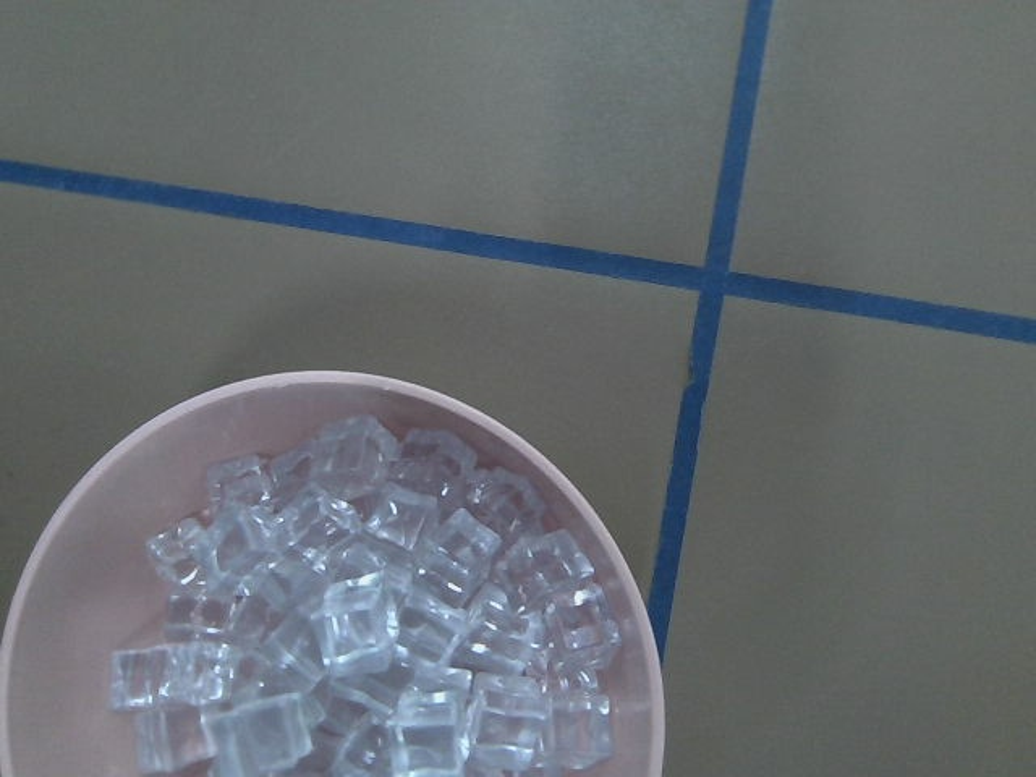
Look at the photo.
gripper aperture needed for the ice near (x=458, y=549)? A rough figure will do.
1in
